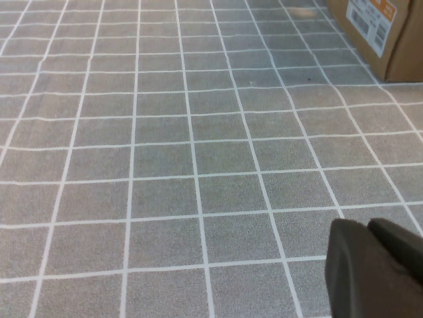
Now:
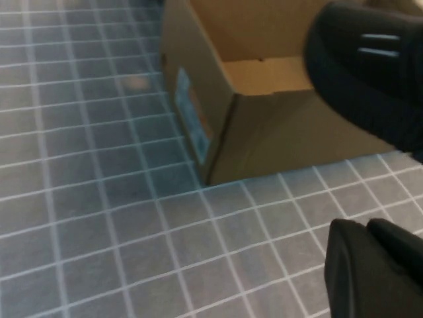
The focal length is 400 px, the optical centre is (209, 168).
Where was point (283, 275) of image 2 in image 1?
out of view
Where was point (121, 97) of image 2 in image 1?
[290, 21]
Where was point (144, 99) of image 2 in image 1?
[313, 23]
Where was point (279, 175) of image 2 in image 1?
out of view
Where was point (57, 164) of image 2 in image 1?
[236, 56]
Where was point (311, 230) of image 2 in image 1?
out of view
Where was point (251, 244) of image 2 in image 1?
out of view
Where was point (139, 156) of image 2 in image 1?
[312, 56]
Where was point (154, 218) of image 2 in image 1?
[332, 97]
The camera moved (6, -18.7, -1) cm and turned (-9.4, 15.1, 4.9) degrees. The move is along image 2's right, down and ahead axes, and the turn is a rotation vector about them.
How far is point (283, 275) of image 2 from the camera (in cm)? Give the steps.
Match in image 1: out of view, so can't triangulate
Estimated depth ≈ 38.0 cm
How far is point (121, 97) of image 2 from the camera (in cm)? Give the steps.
Match in image 1: (290, 21)
Lens distortion: small
Without the rotation = (290, 21) rotated by (9.4, -15.1, -4.9) degrees = (169, -59)
Disparity in y = -59 - 97 = -156 px
Pixels from centre = -59 - 168 = -227 px
Depth = (focal length · move down - pixels from centre · move ahead) / disparity = (400 · (-18.7) - (-227) · (-1)) / (-156) = (-7480 - 227) / (-156) = -7707 / (-156) = 49.4 cm
